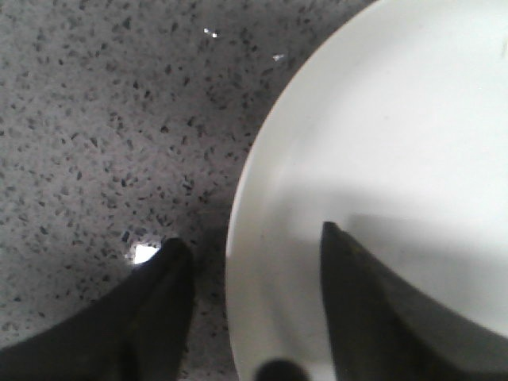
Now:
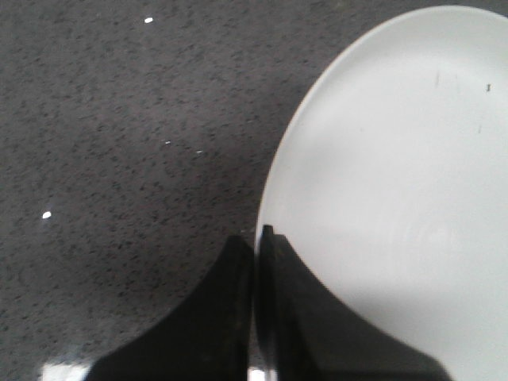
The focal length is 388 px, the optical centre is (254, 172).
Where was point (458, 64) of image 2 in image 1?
out of view
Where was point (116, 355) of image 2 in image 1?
on the gripper
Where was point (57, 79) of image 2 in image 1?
out of view
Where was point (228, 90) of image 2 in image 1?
out of view
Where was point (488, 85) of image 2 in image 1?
out of view
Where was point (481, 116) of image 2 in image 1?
out of view
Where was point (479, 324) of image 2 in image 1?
out of view
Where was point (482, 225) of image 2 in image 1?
out of view
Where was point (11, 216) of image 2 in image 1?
out of view
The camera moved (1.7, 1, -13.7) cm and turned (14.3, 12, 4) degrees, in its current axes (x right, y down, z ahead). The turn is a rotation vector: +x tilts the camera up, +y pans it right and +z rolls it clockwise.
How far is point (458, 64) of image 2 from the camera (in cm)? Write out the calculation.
Match in image 1: out of view, so can't triangulate
Depth ~ 17.7 cm
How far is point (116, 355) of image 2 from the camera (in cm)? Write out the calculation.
Match in image 1: it moves with the camera, so can't triangulate
Depth ~ 6.0 cm
